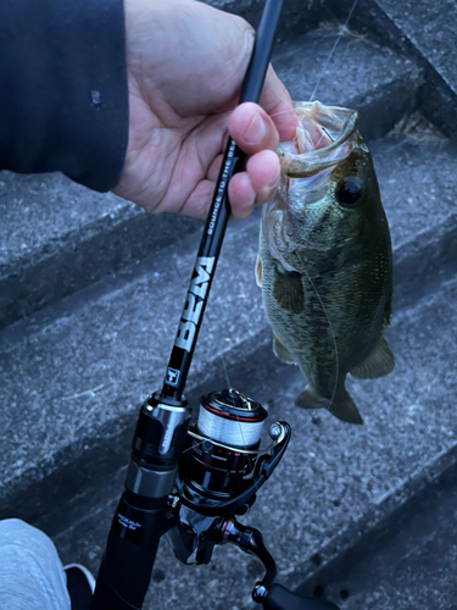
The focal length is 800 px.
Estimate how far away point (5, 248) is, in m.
0.726
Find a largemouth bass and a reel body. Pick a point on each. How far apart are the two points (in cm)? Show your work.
Largemouth bass: at (327, 260), depth ~ 54.9 cm
Reel body: at (221, 471), depth ~ 50.9 cm
Gap in the image plane ~ 15.4 cm
Depth gap = 54.9 - 50.9 = 4.0 cm
Straight-line distance = sqrt(gap in the image plane**2 + depth gap**2) = sqrt(15.4**2 + 4.0**2) = 15.9 cm
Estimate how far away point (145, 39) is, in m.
0.525
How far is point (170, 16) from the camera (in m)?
0.522
